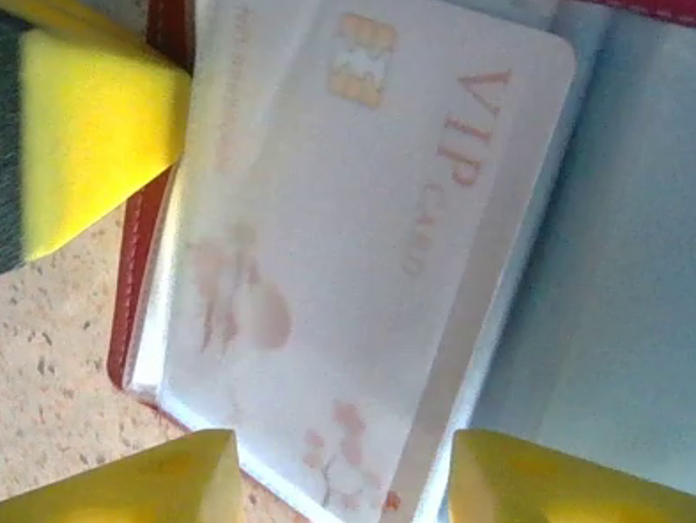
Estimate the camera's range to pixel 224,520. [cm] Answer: Approximately 8.7 centimeters.
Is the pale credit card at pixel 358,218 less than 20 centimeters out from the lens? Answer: Yes.
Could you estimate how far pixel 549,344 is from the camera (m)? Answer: Approximately 0.093 meters.
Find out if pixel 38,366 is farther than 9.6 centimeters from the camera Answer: Yes.
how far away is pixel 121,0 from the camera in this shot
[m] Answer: Approximately 0.132 meters.
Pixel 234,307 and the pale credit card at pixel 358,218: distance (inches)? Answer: Approximately 1.2 inches.
